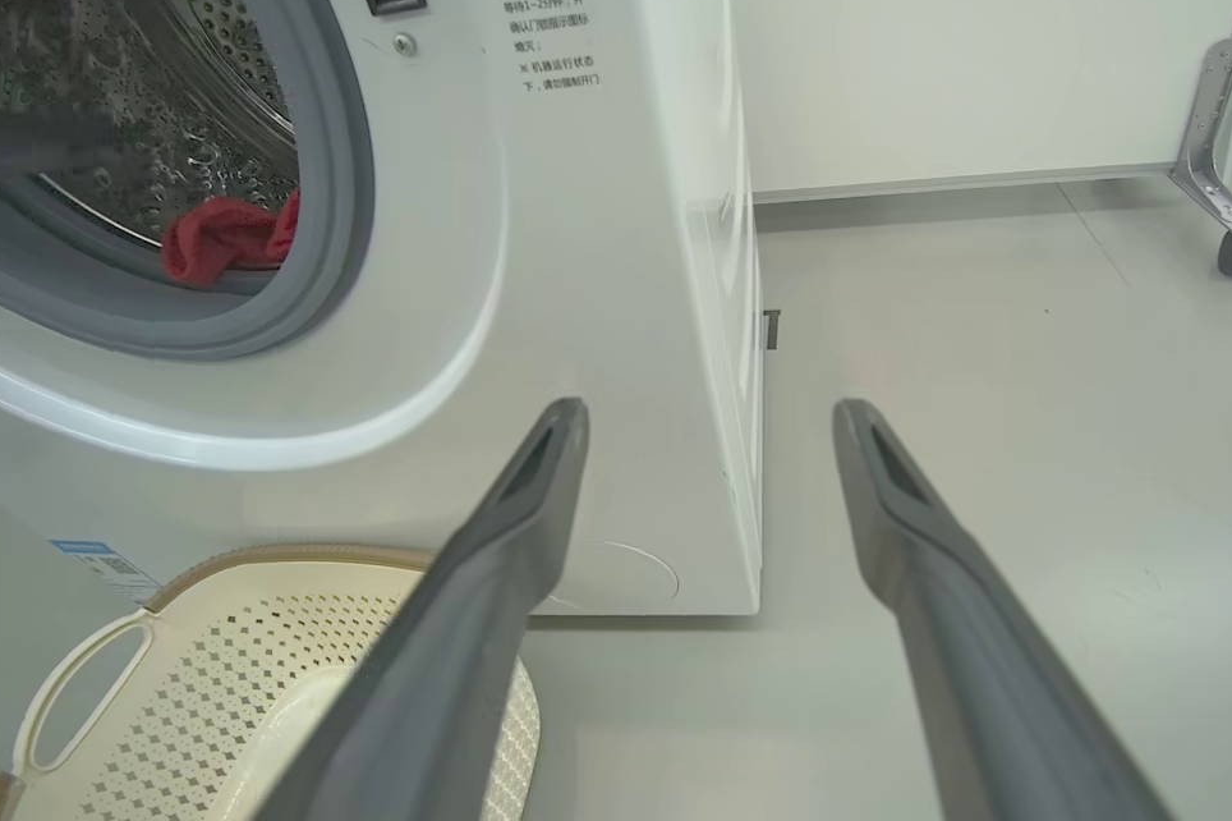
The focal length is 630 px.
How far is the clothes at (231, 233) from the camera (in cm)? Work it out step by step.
Real size ≈ 4.6 cm
Opposite edges: (228, 197), (234, 269)
Size in pixels = sqrt((234 - 228)^2 + (269 - 197)^2) = 72 px
Depth = focal length * real size / size in pixels = 630 * 4.6 / 72 = 40.2 cm
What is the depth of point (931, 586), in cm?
7.6
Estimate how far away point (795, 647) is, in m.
0.48
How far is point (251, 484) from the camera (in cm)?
40.2
